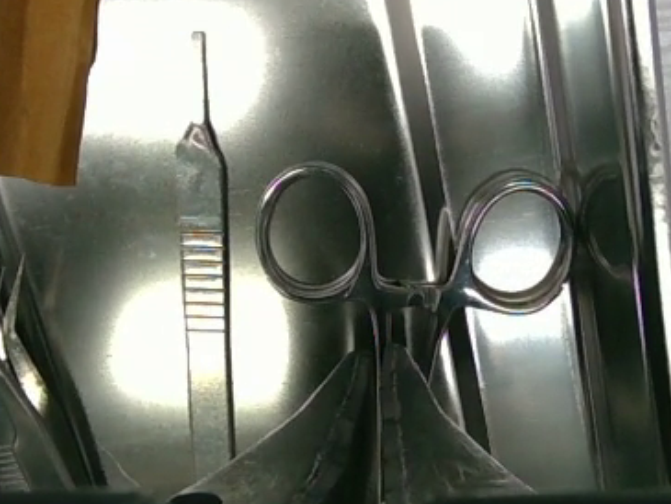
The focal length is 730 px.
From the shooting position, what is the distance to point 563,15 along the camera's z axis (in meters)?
0.137

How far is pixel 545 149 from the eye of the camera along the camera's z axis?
14.4 cm

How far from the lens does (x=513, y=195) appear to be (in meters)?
0.147

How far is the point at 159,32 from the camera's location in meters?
0.146

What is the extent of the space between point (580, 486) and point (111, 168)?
0.408 ft

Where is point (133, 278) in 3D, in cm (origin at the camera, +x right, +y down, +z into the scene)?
(-4.2, 0.6, 15.8)

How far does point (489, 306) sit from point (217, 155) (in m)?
0.064

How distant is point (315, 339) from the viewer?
15.8 cm

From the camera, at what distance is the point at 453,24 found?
14.1cm

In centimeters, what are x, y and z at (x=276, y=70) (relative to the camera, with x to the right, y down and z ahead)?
(-1.1, -3.6, 14.6)

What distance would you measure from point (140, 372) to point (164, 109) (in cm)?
5.7

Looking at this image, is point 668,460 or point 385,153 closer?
point 668,460

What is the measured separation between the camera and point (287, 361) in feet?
0.523

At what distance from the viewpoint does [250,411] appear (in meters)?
0.163

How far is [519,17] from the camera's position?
13.9 cm

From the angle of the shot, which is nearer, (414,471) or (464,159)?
(414,471)

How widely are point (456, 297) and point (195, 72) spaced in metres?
0.070

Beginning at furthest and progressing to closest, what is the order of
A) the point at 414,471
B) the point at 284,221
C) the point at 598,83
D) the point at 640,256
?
the point at 284,221 > the point at 598,83 > the point at 640,256 > the point at 414,471

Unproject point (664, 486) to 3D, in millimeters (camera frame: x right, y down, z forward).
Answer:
(56, 40, 117)

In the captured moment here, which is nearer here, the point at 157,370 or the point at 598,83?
the point at 598,83

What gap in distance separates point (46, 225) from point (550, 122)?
106 mm

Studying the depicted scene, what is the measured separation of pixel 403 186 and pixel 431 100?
1.8 centimetres

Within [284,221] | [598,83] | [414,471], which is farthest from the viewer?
[284,221]
